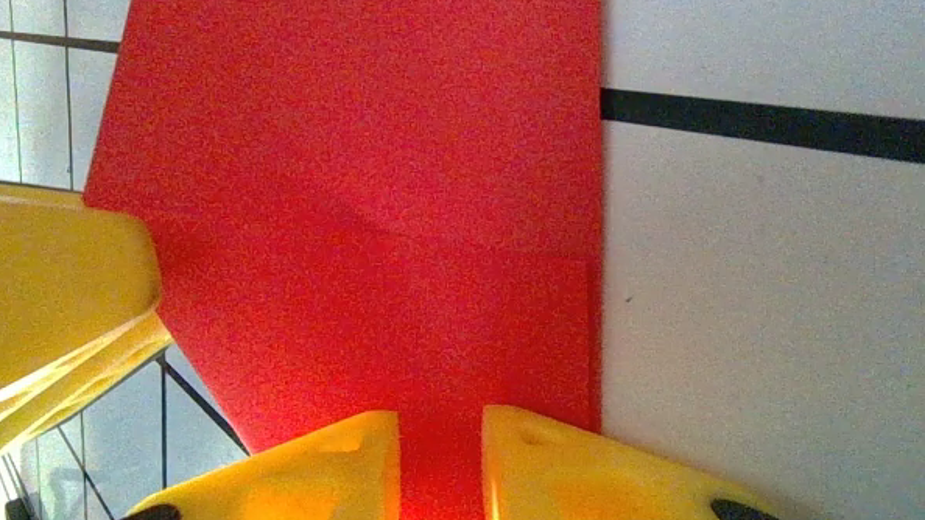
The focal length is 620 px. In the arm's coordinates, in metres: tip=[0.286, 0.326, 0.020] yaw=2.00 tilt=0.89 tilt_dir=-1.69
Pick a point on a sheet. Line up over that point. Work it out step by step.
Sheet: pixel (382, 67)
Where the gripper would land: (465, 429)
Error right in the picture ≈ -0.017 m
Error up in the picture ≈ 0.058 m
Picture right, in the arm's axes = (cos(yaw), sin(yaw)) = (cos(2.00), sin(2.00)) = (-0.416, 0.909)
Picture up, in the arm's axes = (-sin(yaw), cos(yaw)) = (-0.909, -0.416)
Move = error right × picture right + error up × picture up = -0.017 × (-0.416, 0.909) + 0.058 × (-0.909, -0.416) = (-0.046, -0.040) m
Target = tip + move = (0.286, 0.326) + (-0.046, -0.040) = (0.240, 0.286) m
Distance to move = √((-0.046)² + (-0.040)²) = 0.061 m
Lined up already (within 0.02 m)? 0.061 ≥ 0.02, so no
